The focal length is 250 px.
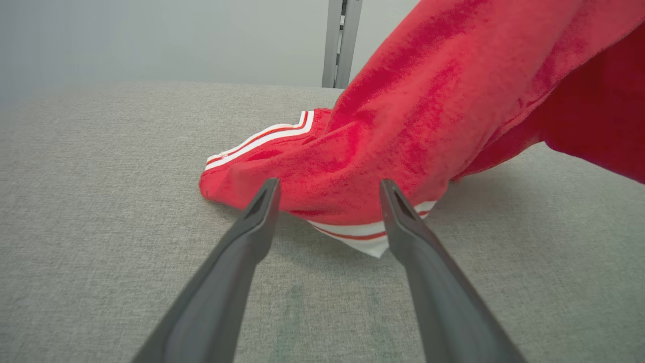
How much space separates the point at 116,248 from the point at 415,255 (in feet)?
0.61

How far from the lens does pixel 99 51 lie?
21.85 inches

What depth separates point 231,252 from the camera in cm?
6.9

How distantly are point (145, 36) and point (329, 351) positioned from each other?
2.367 ft

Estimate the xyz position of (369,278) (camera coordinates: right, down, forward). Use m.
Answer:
(0.031, 0.069, 0.159)

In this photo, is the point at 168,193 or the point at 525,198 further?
the point at 525,198

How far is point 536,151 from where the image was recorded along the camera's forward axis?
292 mm

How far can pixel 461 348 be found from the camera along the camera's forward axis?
0.05 meters

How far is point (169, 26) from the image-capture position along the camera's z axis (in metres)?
0.55

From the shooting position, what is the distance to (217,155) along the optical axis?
0.22 meters

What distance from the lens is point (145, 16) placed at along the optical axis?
1.729 feet

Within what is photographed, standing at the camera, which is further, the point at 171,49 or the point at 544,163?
the point at 171,49

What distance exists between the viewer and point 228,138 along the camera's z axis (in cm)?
25.1

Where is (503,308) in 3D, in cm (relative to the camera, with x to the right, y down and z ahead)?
(11.8, 8.8, 15.3)

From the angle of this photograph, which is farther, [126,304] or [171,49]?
[171,49]

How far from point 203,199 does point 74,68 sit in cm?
69.4

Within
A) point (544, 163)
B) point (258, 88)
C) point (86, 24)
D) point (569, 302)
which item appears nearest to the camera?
point (569, 302)

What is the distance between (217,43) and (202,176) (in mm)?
520

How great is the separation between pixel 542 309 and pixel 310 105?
29.8 centimetres

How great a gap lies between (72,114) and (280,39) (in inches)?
18.07

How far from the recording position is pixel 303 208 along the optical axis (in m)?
0.16

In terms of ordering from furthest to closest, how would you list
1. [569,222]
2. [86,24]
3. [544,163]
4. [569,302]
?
1. [86,24]
2. [544,163]
3. [569,222]
4. [569,302]

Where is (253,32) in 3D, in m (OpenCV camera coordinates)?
(-0.161, -0.337, 0.578)
